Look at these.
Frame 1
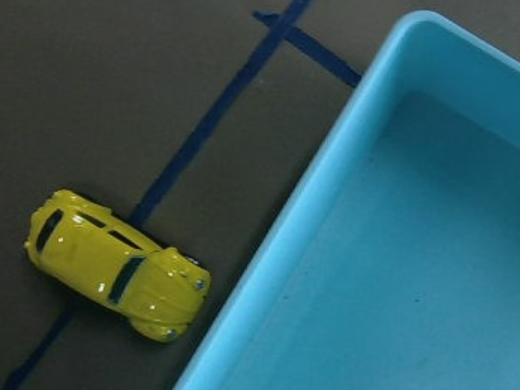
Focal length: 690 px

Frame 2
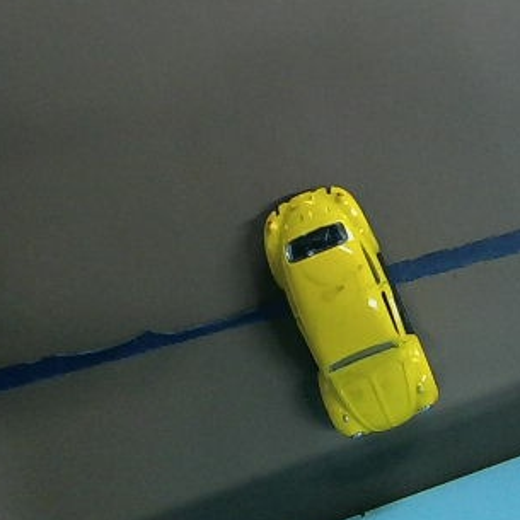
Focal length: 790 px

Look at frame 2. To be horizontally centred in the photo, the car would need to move left.
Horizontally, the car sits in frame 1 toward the left.
